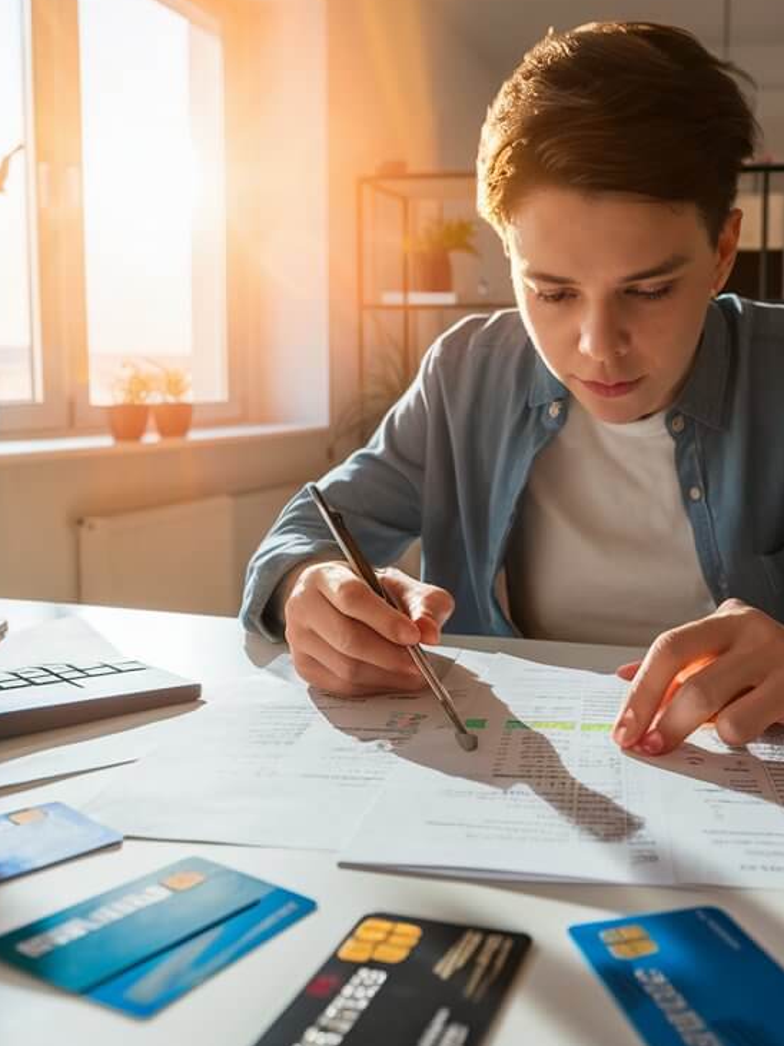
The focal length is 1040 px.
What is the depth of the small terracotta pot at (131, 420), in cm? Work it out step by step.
Opposite edges: (107, 422), (149, 422)
Actual size ~ 10.2 cm
Size in pixels = 149 - 107 = 42 px
Distance from the camera = focal length * actual size / size in pixels = 1040 * 10.2 / 42 = 252.6 cm
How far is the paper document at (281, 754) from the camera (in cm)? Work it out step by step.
Opposite edges: (86, 811), (474, 751)
Actual size ~ 24.1 cm
Size in pixels = sqrt((474 - 86)**2 + (811 - 751)**2) = 393 px
Distance from the camera = focal length * actual size / size in pixels = 1040 * 24.1 / 393 = 63.8 cm
